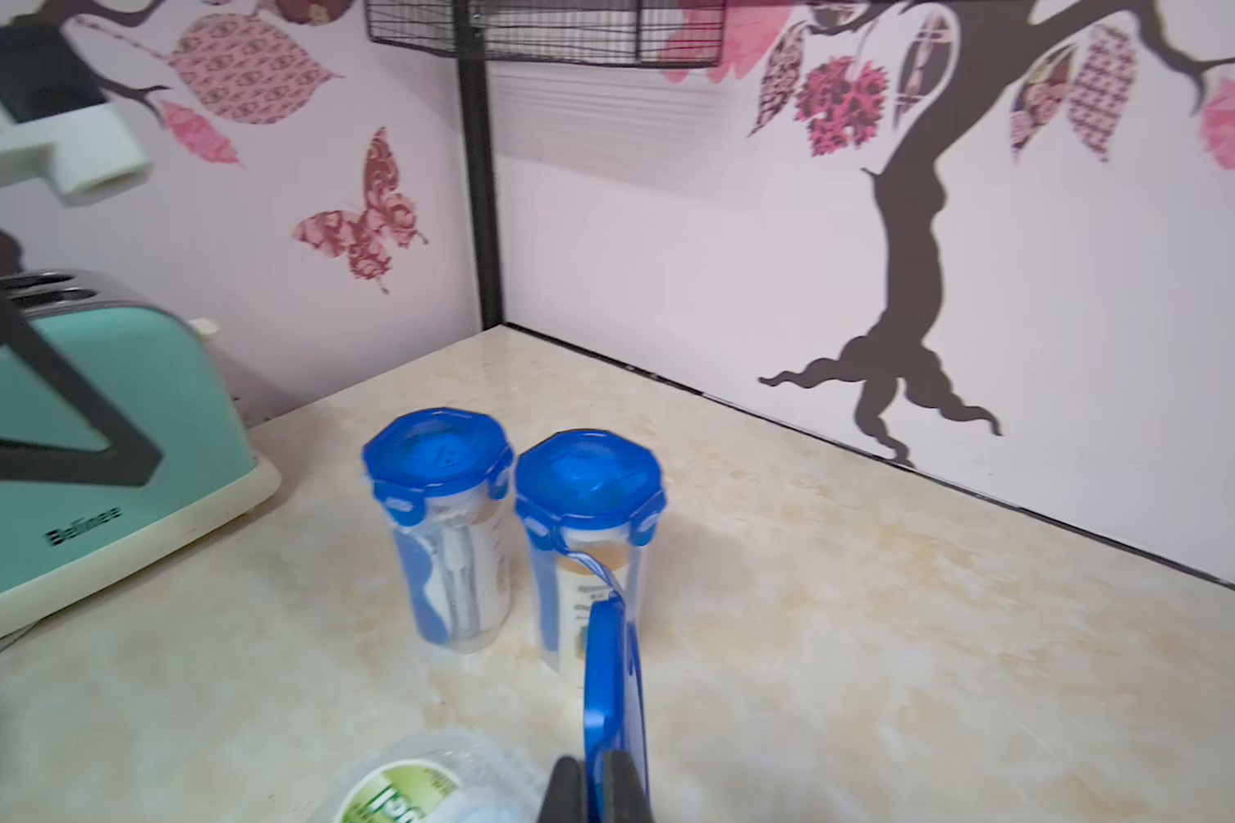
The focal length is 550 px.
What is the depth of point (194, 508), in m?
0.461
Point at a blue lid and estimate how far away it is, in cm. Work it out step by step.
Position in the image: (444, 449)
Edge pixels: (371, 481), (506, 440)
Span in the image = √((506 − 371)² + (481 − 440)²) = 141 px
Physical span ≈ 8.2 cm
Distance from the camera = focal length × physical span / span in the image = 550 × 8.2 / 141 = 32.0 cm
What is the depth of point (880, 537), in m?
0.506
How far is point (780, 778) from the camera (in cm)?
33.5
